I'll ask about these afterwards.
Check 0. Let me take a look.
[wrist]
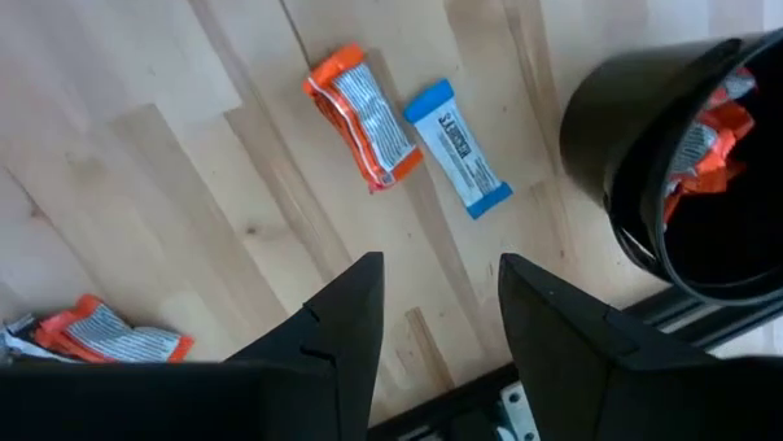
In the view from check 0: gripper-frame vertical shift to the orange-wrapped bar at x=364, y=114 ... up 18mm
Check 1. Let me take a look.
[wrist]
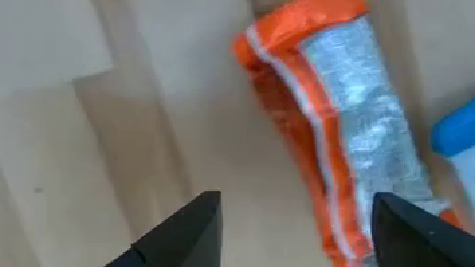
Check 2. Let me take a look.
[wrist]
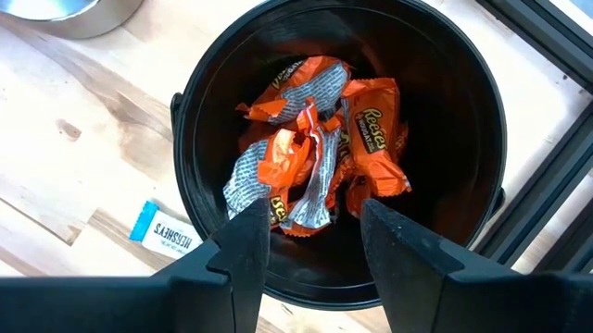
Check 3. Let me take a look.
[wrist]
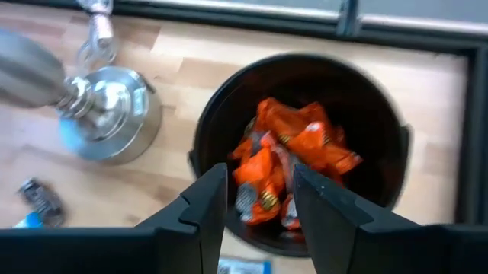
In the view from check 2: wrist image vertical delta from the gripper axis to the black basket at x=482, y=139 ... up 17mm
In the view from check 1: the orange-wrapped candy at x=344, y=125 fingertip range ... 26mm
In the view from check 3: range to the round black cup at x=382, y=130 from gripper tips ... 120mm
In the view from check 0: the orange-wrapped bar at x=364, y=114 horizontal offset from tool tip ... left 39mm
